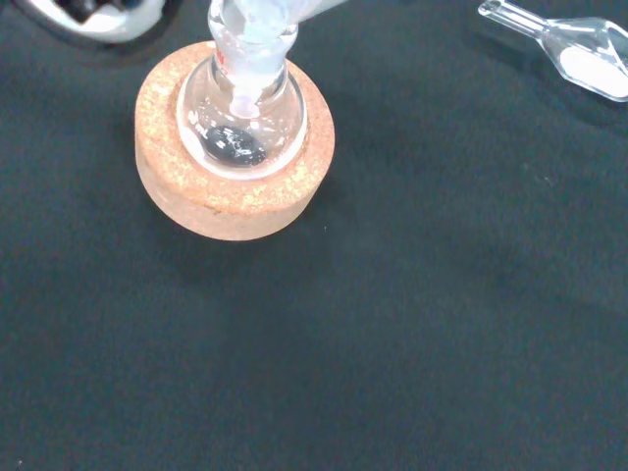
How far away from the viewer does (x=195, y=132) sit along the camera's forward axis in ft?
0.730

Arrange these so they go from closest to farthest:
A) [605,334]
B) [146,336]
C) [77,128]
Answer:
[146,336], [77,128], [605,334]

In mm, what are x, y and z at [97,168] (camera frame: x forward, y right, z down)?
(244, -89, -28)

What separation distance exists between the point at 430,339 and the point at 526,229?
3.18 inches

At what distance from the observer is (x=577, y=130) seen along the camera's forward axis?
0.329 m

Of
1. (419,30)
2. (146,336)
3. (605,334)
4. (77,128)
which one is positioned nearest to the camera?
(146,336)

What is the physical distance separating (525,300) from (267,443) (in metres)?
0.137

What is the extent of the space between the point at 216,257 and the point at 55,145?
78mm

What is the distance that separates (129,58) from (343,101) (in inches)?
3.94

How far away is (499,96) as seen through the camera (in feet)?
1.058

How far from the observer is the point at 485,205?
294 millimetres

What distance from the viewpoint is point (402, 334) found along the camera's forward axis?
0.843 ft

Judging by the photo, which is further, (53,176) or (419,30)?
(419,30)

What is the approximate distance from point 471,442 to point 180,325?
128 mm

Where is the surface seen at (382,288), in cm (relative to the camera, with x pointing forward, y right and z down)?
(26.2, 2.9, 2.3)

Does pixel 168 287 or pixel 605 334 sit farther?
pixel 605 334

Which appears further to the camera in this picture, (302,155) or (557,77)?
(557,77)

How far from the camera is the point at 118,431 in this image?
212mm

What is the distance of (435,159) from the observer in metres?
0.295

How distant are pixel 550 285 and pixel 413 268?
0.071 m

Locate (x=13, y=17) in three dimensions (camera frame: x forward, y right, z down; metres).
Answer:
(0.258, -0.129, -0.094)

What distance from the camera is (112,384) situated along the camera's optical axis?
217 millimetres

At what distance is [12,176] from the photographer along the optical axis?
23.4 centimetres
